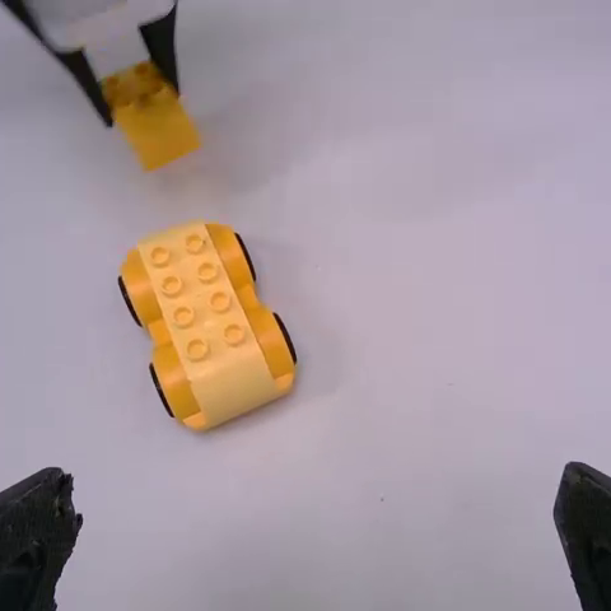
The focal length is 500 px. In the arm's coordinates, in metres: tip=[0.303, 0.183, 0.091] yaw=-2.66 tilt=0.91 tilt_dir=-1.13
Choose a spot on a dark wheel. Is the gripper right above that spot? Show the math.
Dark wheel: at (122, 287)
Where the gripper would land: (304, 529)
Gap right in the picture ≈ -0.082 m
Gap up in the picture ≈ 0.099 m
Picture right, in the arm's axes = (cos(yaw), sin(yaw)) = (cos(-2.66), sin(-2.66)) = (-0.886, -0.463)
Picture up, in the arm's axes = (-sin(yaw), cos(yaw)) = (0.463, -0.886)
Move = gap right × picture right + gap up × picture up = -0.082 × (-0.886, -0.463) + 0.099 × (0.463, -0.886) = (0.118, -0.050) m
Goal = tip + move = (0.303, 0.183) + (0.118, -0.050) = (0.421, 0.133) m
Length of the move = √(0.118² + (-0.050)²) = 0.128 m
Lined up (within 0.02 m)? 0.128 ≥ 0.02, so no
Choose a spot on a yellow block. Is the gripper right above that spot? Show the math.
Yellow block: at (150, 115)
Where the gripper would land: (304, 529)
Gap right in the picture ≈ -0.076 m
Gap up in the picture ≈ 0.187 m
Picture right, in the arm's axes = (cos(yaw), sin(yaw)) = (cos(-2.66), sin(-2.66)) = (-0.886, -0.463)
Picture up, in the arm's axes = (-sin(yaw), cos(yaw)) = (0.463, -0.886)
Move = gap right × picture right + gap up × picture up = -0.076 × (-0.886, -0.463) + 0.187 × (0.463, -0.886) = (0.154, -0.130) m
Goal = tip + move = (0.303, 0.183) + (0.154, -0.130) = (0.457, 0.053) m
Length of the move = √(0.154² + (-0.130)²) = 0.202 m
Lined up (within 0.02 m)? 0.202 ≥ 0.02, so no
